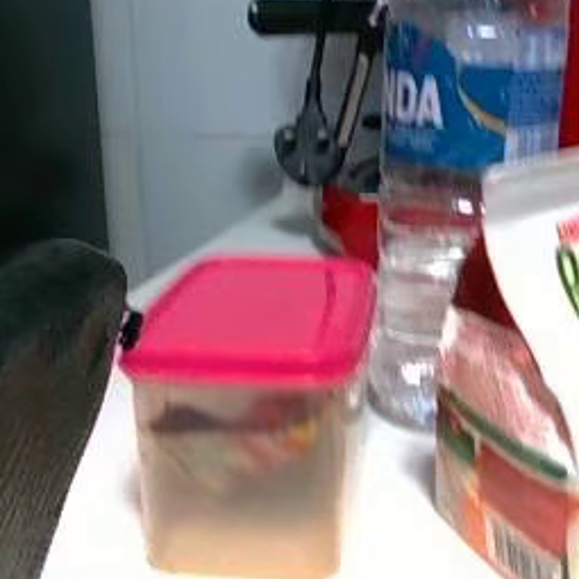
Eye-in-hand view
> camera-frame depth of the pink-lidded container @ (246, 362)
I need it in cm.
23.1
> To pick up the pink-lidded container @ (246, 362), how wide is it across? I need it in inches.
2.3
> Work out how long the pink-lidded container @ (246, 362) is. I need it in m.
0.095
